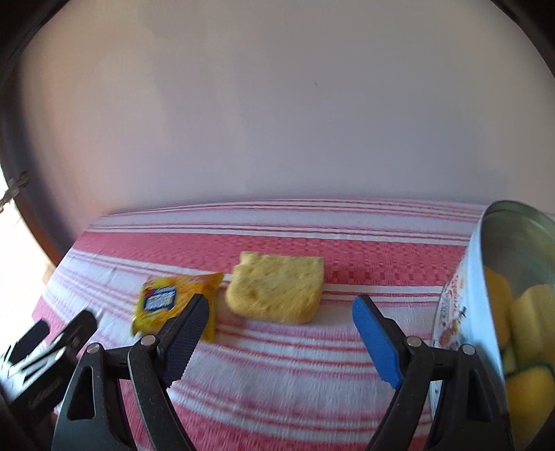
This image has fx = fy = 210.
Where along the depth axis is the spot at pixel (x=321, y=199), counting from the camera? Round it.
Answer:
0.24 m
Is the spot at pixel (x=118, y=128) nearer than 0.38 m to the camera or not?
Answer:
Yes
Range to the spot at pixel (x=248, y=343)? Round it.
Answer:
0.13 m
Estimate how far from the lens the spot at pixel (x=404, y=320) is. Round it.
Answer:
0.12 m
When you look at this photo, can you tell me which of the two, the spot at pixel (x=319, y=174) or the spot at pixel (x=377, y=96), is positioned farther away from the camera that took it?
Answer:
The spot at pixel (x=319, y=174)
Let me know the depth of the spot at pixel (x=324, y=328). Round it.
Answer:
0.14 m
